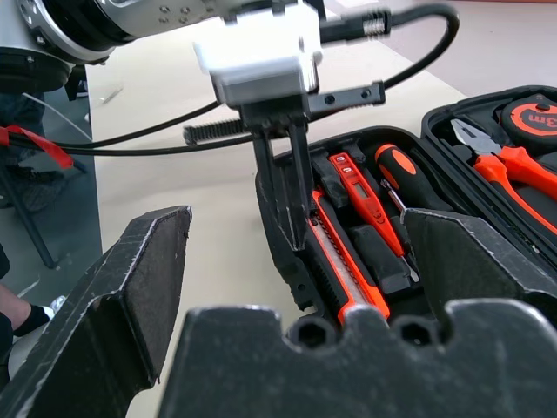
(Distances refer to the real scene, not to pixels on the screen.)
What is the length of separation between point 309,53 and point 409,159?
0.567ft

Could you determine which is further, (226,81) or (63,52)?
(63,52)

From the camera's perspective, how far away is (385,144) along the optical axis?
29.7cm

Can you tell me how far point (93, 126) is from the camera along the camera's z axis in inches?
15.78

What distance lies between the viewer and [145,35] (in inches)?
9.37

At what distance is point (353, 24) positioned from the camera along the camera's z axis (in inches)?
5.44

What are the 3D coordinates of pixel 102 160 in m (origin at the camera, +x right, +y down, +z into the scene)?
(-0.181, -0.049, 0.354)

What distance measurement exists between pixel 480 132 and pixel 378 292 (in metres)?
0.174

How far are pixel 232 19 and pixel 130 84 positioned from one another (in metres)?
0.395

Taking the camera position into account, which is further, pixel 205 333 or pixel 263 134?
pixel 263 134

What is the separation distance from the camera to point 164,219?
8.2cm

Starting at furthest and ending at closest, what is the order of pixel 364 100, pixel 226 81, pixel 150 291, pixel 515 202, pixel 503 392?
pixel 515 202
pixel 364 100
pixel 226 81
pixel 150 291
pixel 503 392

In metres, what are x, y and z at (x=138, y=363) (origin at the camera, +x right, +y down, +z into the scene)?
(-0.026, 0.030, 0.065)

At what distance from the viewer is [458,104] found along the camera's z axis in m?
0.305

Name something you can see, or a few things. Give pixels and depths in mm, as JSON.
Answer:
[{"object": "orange-and-black utility knife", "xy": [344, 261], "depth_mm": 223}]

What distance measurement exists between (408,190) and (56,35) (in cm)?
26.7

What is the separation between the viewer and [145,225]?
75 mm

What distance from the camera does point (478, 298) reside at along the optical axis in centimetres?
6.8
